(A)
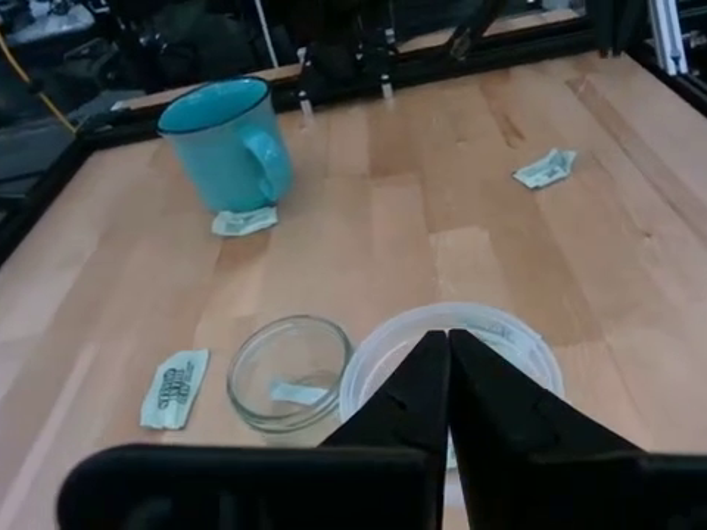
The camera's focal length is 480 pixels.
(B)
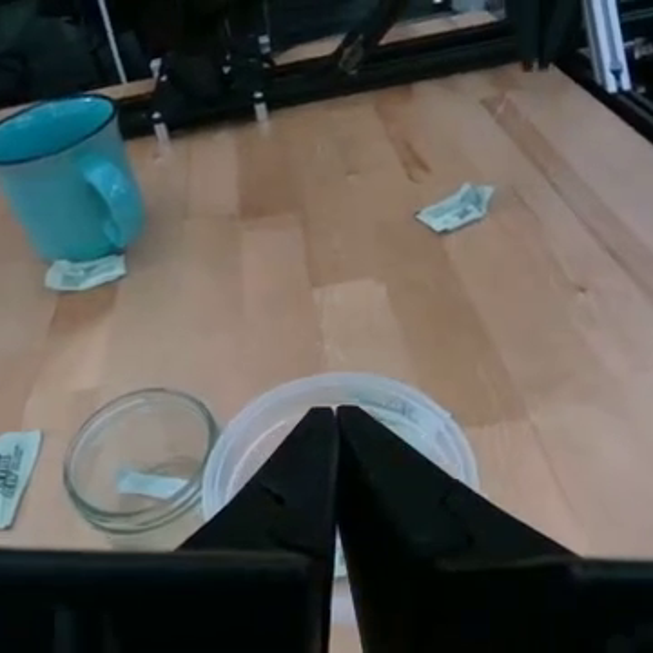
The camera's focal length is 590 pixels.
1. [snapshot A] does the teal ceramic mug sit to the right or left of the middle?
left
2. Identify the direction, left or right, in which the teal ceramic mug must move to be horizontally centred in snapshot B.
right
